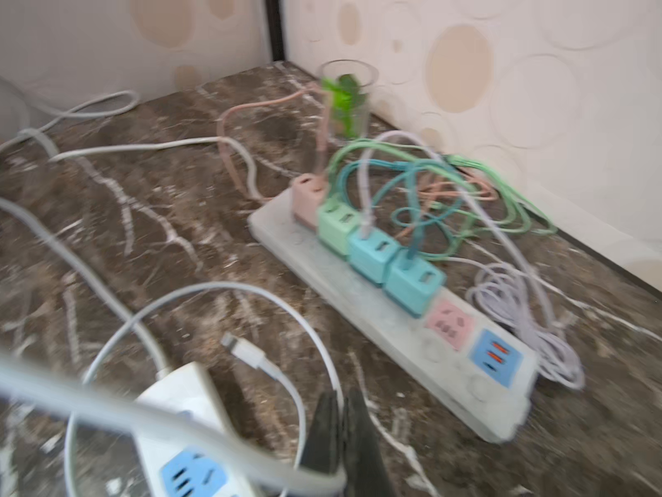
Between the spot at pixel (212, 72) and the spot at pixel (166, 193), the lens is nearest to the spot at pixel (166, 193).
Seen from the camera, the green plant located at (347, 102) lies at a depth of 38.6 cm.
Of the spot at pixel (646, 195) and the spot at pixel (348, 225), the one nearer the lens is the spot at pixel (348, 225).
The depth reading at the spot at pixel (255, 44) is 63.8 cm.
